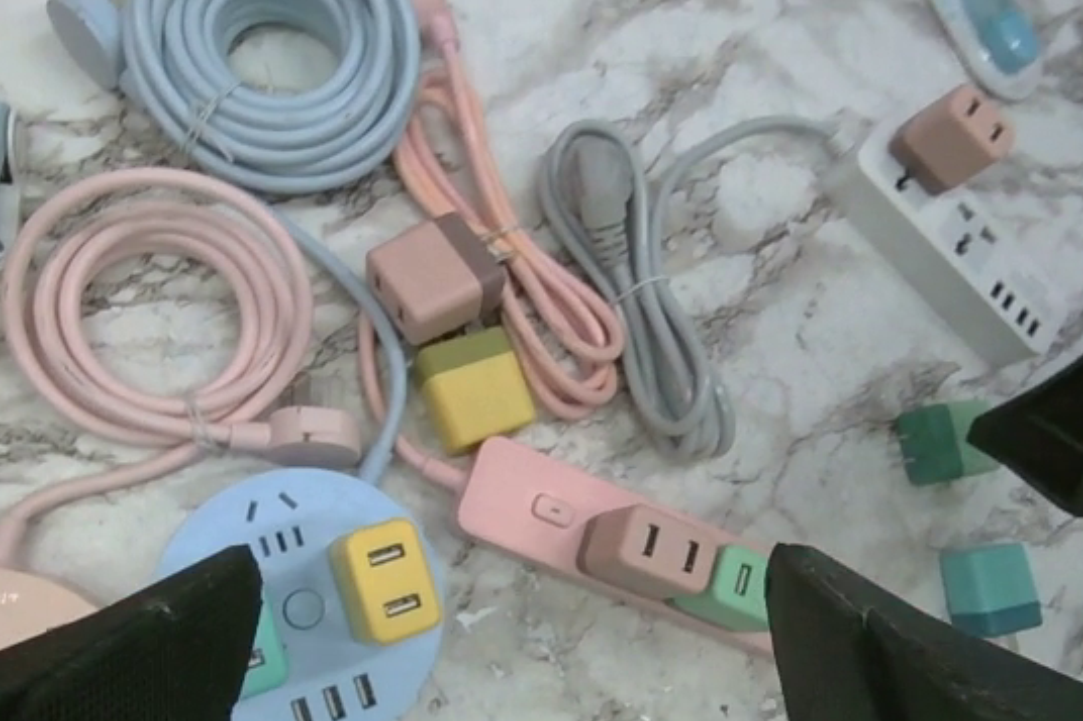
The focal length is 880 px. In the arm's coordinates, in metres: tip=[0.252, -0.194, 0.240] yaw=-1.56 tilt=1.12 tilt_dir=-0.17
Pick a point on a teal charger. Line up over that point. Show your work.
Teal charger: pixel (985, 574)
Spot straight below the gripper: (368, 604)
Gap right in the picture: about 0.323 m
Gap up in the picture: about 0.021 m
Picture right, in the arm's axes = (cos(yaw), sin(yaw)) = (cos(-1.56), sin(-1.56)) = (0.011, -1.000)
Picture up, in the arm's axes = (-sin(yaw), cos(yaw)) = (1.000, 0.011)
Move = gap right * picture right + gap up * picture up = 0.323 * (0.011, -1.000) + 0.021 * (1.000, 0.011) = (0.025, -0.323) m
Target = tip + move = (0.252, -0.194) + (0.025, -0.323) = (0.277, -0.517) m
Length of the move = sqrt(0.025^2 + (-0.323)^2) = 0.324 m
Lined up to begin with (within 0.02 m)? 0.324 >= 0.02, so no
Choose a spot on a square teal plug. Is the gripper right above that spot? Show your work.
Square teal plug: pixel (942, 459)
Spot straight below the gripper: (368, 604)
Gap right in the picture: about 0.302 m
Gap up in the picture: about 0.080 m
Picture right, in the arm's axes = (cos(yaw), sin(yaw)) = (cos(-1.56), sin(-1.56)) = (0.011, -1.000)
Picture up, in the arm's axes = (-sin(yaw), cos(yaw)) = (1.000, 0.011)
Move = gap right * picture right + gap up * picture up = 0.302 * (0.011, -1.000) + 0.080 * (1.000, 0.011) = (0.083, -0.301) m
Target = tip + move = (0.252, -0.194) + (0.083, -0.301) = (0.335, -0.495) m
Length of the move = sqrt(0.083^2 + (-0.301)^2) = 0.312 m
Lined up (within 0.02 m)? 0.312 >= 0.02, so no
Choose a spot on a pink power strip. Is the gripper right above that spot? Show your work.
Pink power strip: pixel (532, 499)
Spot straight below the gripper: (368, 604)
Gap right in the picture: about 0.074 m
Gap up in the picture: about 0.046 m
Picture right, in the arm's axes = (cos(yaw), sin(yaw)) = (cos(-1.56), sin(-1.56)) = (0.011, -1.000)
Picture up, in the arm's axes = (-sin(yaw), cos(yaw)) = (1.000, 0.011)
Move = gap right * picture right + gap up * picture up = 0.074 * (0.011, -1.000) + 0.046 * (1.000, 0.011) = (0.047, -0.073) m
Target = tip + move = (0.252, -0.194) + (0.047, -0.073) = (0.299, -0.267) m
Length of the move = sqrt(0.047^2 + (-0.073)^2) = 0.087 m
Lined up (within 0.02 m)? 0.087 >= 0.02, so no
